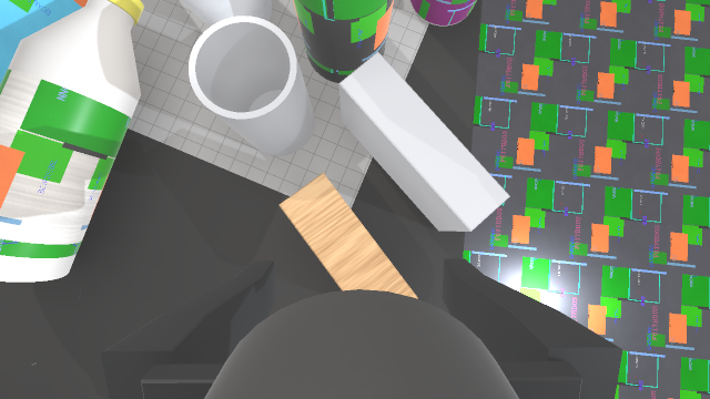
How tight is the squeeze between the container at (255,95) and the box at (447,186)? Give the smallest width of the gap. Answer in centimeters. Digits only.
2.1

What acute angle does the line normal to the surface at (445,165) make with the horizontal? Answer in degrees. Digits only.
90

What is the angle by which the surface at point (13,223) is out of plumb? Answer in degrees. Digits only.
51

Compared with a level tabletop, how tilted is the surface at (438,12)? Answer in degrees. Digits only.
90

